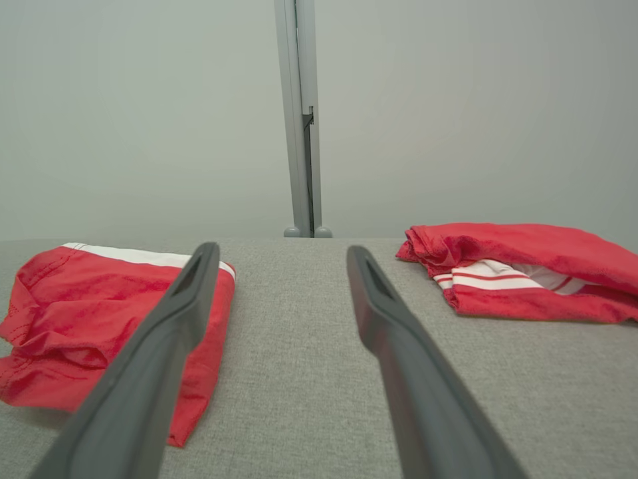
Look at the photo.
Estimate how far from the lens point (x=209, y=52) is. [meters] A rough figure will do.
0.59 meters.
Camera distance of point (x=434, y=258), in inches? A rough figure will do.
13 inches from the camera.
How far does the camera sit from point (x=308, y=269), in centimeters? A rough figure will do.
The camera is 36 centimeters from point (x=308, y=269).
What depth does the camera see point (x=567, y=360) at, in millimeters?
Estimated at 248 millimeters.
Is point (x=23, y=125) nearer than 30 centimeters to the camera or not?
No
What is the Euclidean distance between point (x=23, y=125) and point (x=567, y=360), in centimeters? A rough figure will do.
I'd say 106 centimeters.
